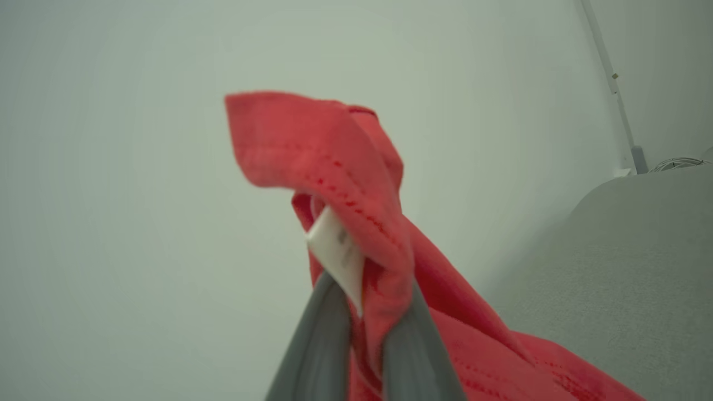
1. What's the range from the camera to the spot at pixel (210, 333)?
Depth: 409 mm.
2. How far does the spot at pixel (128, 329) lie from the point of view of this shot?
Somewhere near 370 mm.
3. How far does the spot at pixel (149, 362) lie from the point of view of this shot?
I'd say 378 mm.
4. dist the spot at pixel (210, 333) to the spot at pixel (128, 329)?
Approximately 106 mm.
